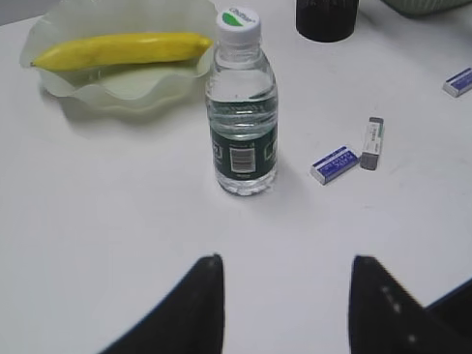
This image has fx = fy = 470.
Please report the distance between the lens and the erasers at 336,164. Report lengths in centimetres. 45.4 cm
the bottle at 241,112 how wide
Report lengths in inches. 2.2 in
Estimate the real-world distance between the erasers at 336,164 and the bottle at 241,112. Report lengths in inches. 5.1 in
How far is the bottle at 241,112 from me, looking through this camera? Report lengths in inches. 14.3 in
